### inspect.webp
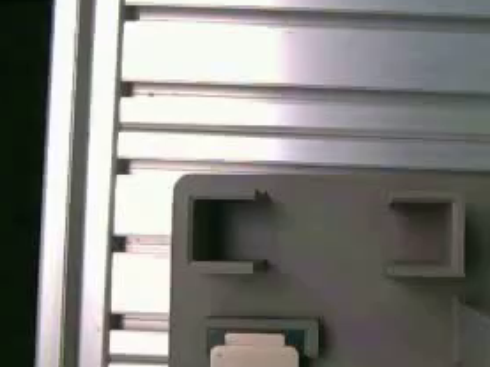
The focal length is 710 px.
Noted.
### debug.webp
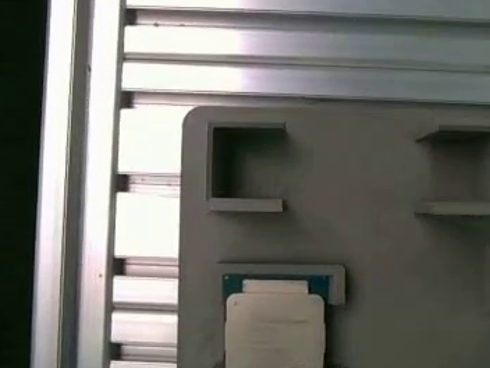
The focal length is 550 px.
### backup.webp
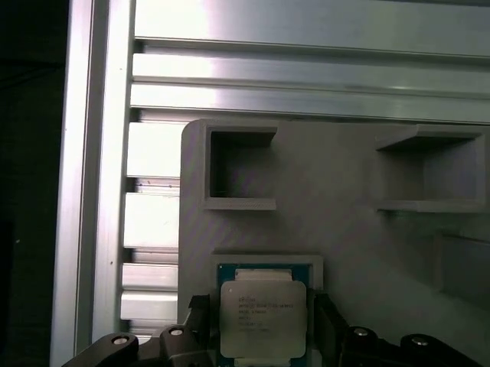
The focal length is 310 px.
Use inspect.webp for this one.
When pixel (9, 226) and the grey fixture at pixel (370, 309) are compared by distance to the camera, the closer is the grey fixture at pixel (370, 309).
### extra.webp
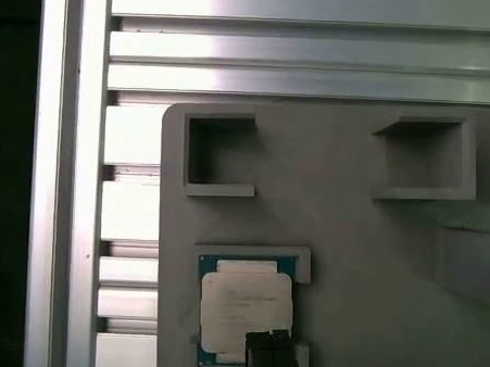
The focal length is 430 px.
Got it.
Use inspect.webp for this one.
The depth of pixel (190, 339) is 35.7 cm.
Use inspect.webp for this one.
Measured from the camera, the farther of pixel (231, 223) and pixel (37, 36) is pixel (37, 36).
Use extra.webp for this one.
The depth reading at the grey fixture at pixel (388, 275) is 21.9 cm.
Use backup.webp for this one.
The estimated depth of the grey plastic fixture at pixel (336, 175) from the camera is 16.8 cm.
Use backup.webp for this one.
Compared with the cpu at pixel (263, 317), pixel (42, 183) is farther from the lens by 84.5 cm.
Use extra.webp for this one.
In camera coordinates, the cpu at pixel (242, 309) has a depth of 20.4 cm.
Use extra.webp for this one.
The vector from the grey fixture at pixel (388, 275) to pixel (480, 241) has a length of 5.1 cm.
